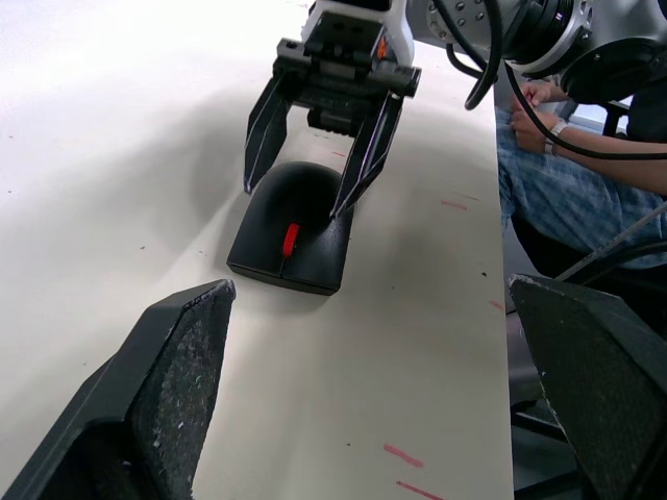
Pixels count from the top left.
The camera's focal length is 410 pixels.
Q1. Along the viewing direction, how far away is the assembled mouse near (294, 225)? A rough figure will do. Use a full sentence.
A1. The distance between the lens and the assembled mouse near (294, 225) is 21 cm.

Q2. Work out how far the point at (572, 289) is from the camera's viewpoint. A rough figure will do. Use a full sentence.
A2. From the lens, the point at (572, 289) is about 8 cm away.

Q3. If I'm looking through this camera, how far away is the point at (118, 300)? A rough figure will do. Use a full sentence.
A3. The point at (118, 300) lies at roughly 18 cm from the camera.

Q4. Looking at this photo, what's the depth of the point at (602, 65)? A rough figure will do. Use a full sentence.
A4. The z-distance from the camera to the point at (602, 65) is 28 cm.

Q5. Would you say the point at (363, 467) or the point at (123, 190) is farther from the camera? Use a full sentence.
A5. When the point at (363, 467) and the point at (123, 190) are compared by camera distance, the farther is the point at (123, 190).

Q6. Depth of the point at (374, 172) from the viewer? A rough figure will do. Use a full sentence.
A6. The range from the camera to the point at (374, 172) is 21 cm.

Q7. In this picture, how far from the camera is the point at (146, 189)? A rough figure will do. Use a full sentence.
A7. The point at (146, 189) has a depth from the camera of 24 cm.

